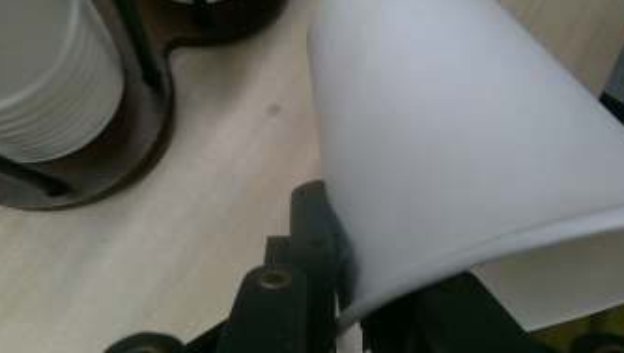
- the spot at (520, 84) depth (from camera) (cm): 8.0
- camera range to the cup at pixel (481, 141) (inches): 2.9
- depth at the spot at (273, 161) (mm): 200
